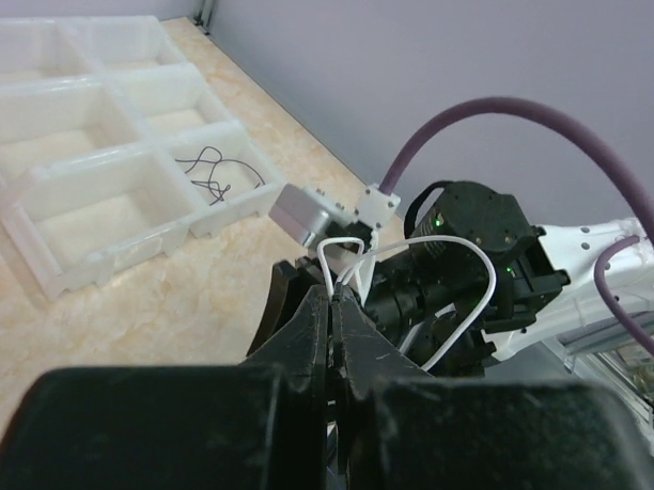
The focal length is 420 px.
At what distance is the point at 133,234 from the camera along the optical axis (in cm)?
53.9

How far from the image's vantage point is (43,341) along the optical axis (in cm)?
43.5

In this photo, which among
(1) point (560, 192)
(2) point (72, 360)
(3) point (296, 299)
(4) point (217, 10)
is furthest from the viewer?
(4) point (217, 10)

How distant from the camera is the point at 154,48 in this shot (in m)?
0.71

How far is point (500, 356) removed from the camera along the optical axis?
1.669 ft

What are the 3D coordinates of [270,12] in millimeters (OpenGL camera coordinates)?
(-109, 454, -804)

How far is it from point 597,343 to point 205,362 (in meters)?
0.73

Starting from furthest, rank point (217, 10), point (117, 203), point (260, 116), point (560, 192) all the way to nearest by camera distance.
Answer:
point (217, 10), point (260, 116), point (560, 192), point (117, 203)

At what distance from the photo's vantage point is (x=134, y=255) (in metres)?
0.49

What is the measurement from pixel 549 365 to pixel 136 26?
0.93m

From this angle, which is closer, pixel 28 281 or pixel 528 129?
pixel 28 281

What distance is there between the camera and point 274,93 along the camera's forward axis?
89.0 centimetres

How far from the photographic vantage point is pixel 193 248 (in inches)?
22.54

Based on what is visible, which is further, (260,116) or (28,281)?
(260,116)

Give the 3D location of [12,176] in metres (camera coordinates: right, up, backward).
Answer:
(-0.385, 0.084, -0.506)

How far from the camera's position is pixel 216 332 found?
52.6 cm

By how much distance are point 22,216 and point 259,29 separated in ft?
1.95

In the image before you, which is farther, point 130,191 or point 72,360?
point 130,191

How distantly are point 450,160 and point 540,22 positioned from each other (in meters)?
0.26

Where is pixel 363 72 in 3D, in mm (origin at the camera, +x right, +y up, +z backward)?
(68, 320, -766)

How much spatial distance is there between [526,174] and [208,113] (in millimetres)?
550

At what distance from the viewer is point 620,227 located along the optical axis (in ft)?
1.21

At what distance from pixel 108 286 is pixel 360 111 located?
1.796 feet
